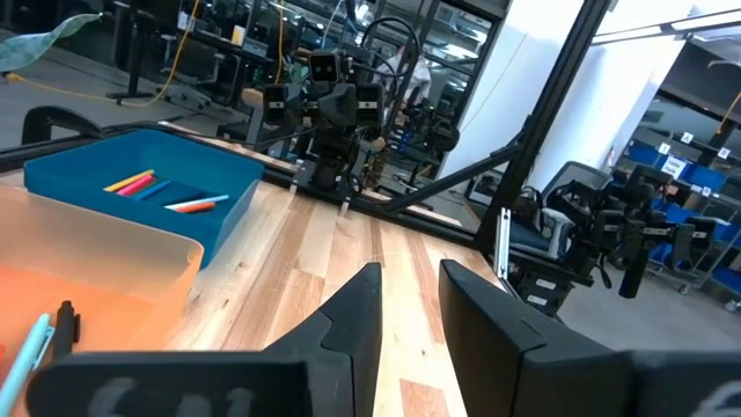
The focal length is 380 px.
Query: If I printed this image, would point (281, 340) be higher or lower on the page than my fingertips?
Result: Lower
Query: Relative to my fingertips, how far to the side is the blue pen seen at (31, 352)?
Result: Left 23.9 cm
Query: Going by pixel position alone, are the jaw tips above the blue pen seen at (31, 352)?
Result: Yes
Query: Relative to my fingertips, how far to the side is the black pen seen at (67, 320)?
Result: Left 23.9 cm
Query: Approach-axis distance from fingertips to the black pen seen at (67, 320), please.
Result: 13.5 cm
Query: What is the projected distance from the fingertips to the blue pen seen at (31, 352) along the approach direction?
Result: 10.3 cm
